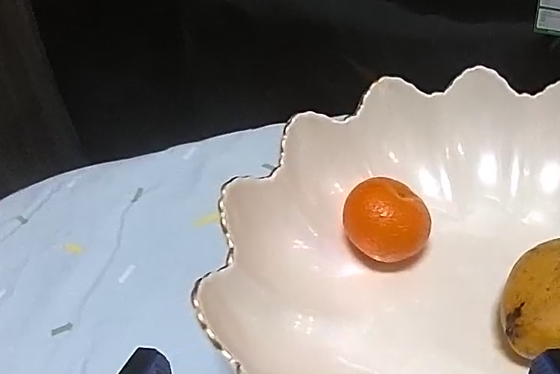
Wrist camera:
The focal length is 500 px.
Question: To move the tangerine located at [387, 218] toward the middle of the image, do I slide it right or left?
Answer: Left.

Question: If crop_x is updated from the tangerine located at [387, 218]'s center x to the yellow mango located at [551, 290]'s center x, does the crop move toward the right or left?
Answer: Right.

